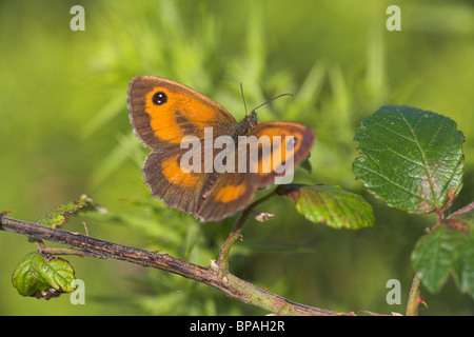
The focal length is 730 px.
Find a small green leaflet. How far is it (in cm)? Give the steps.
Location: (410, 158)
Opposite edges: (362, 122), (457, 193)
Size in pixels = √((457 − 362)² + (193 − 122)²) = 119 px
Actual size ≈ 2.1 cm
Depth = focal length × actual size / size in pixels = 730 × 2.1 / 119 = 12.9 cm
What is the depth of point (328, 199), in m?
0.125
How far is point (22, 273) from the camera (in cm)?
13.2
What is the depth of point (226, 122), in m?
0.172
